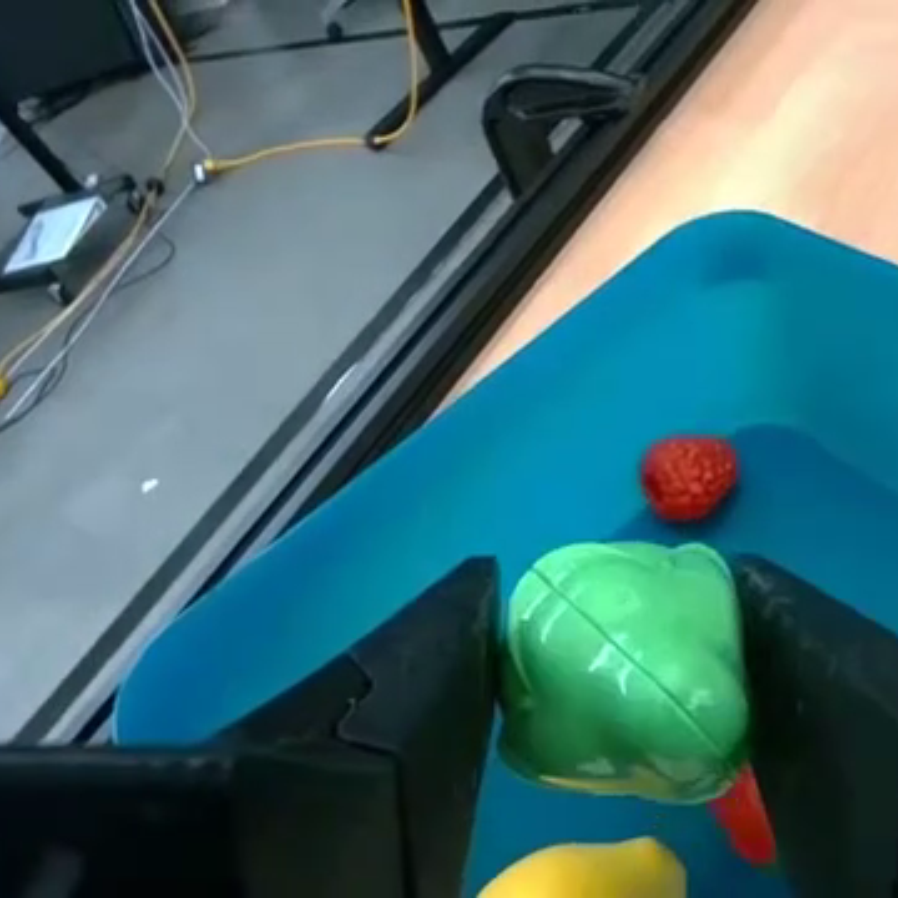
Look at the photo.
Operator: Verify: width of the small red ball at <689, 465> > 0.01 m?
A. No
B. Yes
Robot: B.
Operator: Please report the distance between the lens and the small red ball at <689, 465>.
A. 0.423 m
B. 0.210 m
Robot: B.
